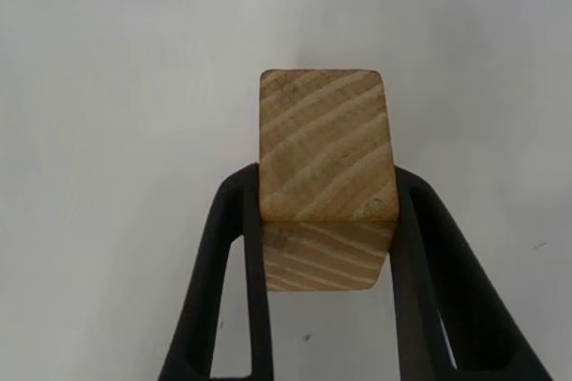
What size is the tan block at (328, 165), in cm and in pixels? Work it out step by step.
Real size ≈ 4.8 cm
Opposite edges: (328, 70), (328, 289)
Size in pixels = 289 - 70 = 219 px
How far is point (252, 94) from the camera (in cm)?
16.3
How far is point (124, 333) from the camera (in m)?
0.182
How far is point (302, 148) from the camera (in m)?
0.119
